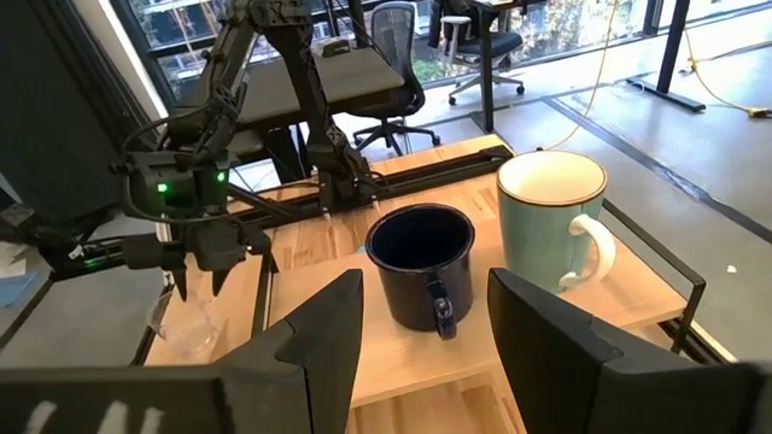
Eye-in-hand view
Relative to the camera, the teal mug at (550,181) sits at a depth of 35 centimeters.
A gripper closing on the teal mug at (550,181) needs an opening of about 9 centimeters.
The estimated width of the black mug at (422,235) is 8 centimeters.
